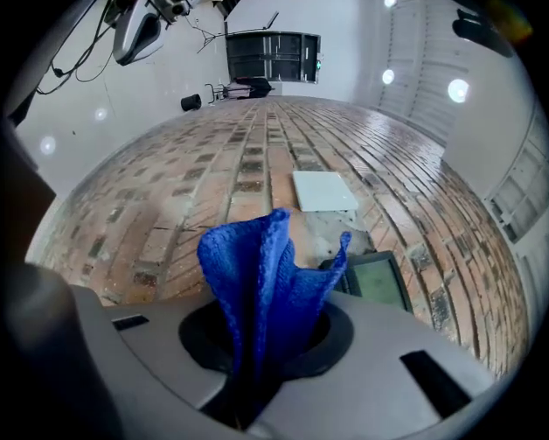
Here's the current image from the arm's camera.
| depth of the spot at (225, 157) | 28.5 cm |
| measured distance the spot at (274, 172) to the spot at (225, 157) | 13.8 cm |
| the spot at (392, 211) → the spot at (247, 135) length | 44.7 cm |
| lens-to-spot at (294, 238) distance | 15.2 cm |
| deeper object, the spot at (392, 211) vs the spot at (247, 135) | the spot at (247, 135) |
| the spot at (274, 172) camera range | 23.9 cm |
